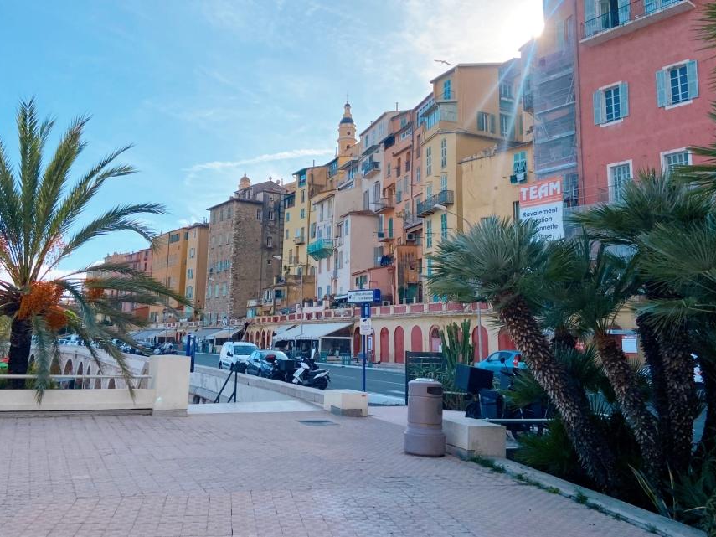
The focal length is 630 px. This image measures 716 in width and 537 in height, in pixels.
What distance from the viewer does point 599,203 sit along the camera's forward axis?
851 cm

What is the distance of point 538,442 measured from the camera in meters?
8.67

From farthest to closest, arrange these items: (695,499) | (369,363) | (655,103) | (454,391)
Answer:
(369,363), (655,103), (454,391), (695,499)

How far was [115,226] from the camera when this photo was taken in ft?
42.2

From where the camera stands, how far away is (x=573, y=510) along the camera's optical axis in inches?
241

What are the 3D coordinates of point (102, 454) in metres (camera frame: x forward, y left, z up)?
(7.86, 3.21, -2.34)

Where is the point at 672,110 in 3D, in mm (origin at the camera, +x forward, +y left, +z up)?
(27678, -13840, 6955)

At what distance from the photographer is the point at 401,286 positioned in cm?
5309

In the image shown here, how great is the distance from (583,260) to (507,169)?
35683 millimetres

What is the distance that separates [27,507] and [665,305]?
19.2ft

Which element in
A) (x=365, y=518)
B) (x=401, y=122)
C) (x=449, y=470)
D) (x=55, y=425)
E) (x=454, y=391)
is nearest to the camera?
(x=365, y=518)

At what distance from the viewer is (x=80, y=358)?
144 feet

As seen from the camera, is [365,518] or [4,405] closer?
[365,518]

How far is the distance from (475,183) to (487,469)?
123 ft

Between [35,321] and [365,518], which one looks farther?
[35,321]

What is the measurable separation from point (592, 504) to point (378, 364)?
39.6m

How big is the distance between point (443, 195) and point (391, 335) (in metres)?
11.2

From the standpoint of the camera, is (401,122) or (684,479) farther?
(401,122)

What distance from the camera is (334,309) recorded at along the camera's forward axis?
55362mm

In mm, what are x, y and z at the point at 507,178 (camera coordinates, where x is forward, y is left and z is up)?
(41948, -9952, 6035)

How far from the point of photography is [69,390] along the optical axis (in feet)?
37.2

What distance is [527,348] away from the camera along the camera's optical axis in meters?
7.82

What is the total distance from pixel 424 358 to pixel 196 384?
39.5 feet
